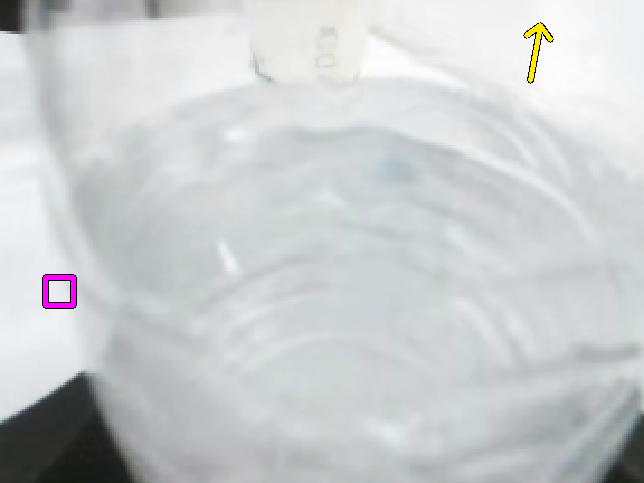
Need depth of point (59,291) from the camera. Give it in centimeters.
26.2 centimeters
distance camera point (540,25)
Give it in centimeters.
40.8 centimeters
